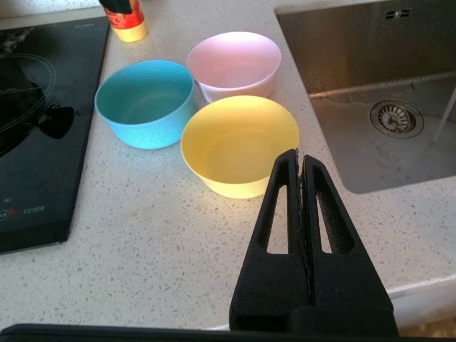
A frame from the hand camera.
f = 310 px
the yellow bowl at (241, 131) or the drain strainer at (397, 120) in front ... yellow bowl
